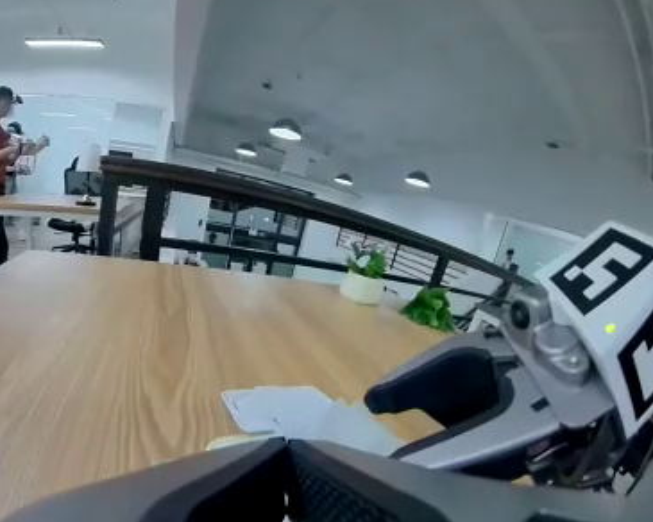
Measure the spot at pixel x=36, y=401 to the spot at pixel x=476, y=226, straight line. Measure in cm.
687.8
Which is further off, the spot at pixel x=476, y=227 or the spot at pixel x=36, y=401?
spot at pixel x=476, y=227
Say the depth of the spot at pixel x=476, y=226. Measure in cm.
590.5
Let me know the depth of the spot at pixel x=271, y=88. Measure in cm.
455.4
